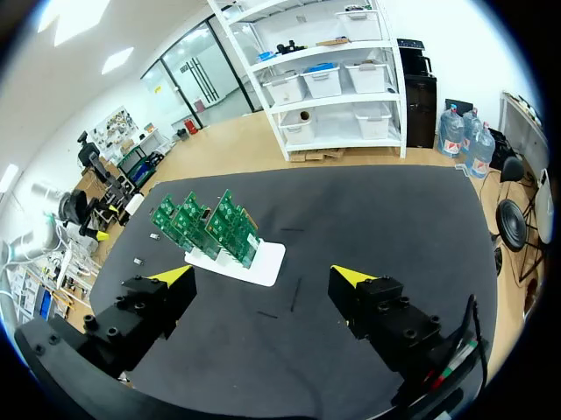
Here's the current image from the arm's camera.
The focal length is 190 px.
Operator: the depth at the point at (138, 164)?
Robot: About 10.1 feet
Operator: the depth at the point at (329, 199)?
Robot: About 1.2 feet
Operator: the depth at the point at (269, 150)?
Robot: About 6.7 feet
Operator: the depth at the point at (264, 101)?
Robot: About 4.5 feet
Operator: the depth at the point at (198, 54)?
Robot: About 8.3 feet
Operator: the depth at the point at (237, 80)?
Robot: About 9.4 feet
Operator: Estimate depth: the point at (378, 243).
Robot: About 0.8 feet
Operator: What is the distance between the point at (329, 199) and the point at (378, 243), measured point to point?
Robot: About 0.4 feet
